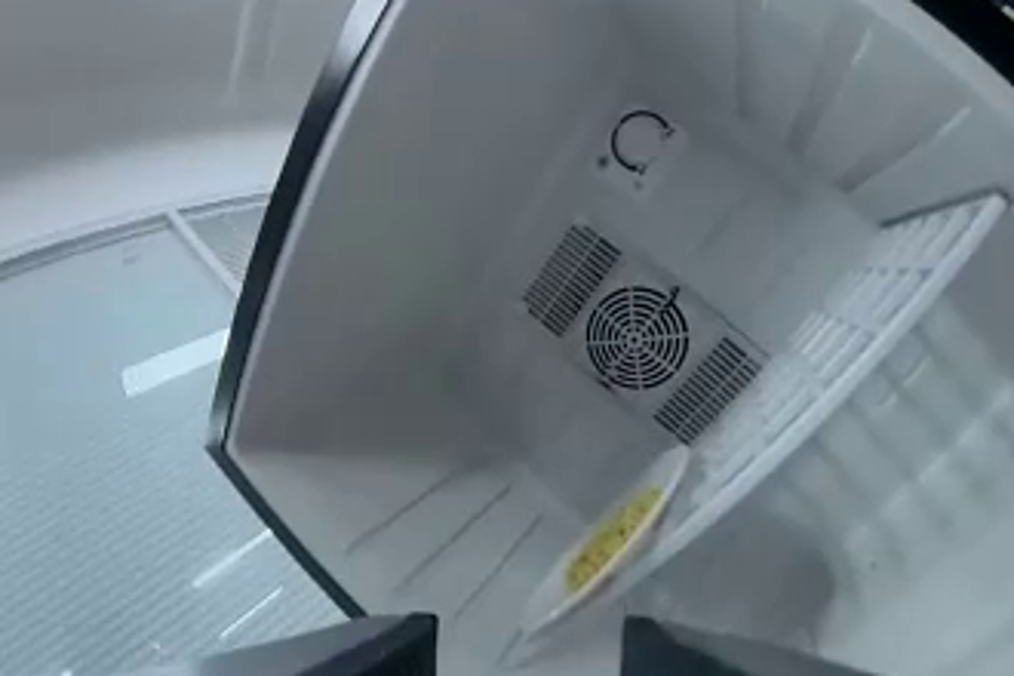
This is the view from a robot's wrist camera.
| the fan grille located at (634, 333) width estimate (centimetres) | 8 |
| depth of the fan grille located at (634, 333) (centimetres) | 35 |
